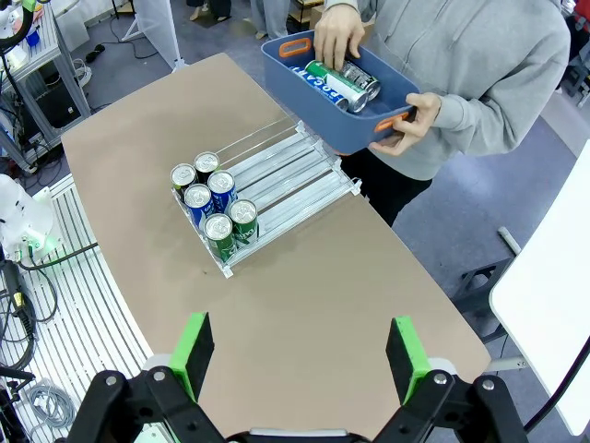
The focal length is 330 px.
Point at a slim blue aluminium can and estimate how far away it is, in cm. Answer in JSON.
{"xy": [197, 196], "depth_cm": 59.8}
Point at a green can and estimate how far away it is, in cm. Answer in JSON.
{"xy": [357, 97], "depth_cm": 56.4}
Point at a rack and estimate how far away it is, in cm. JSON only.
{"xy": [291, 179], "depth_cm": 79.0}
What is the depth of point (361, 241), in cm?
74.2
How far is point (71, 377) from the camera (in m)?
0.671
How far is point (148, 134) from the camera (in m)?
0.821
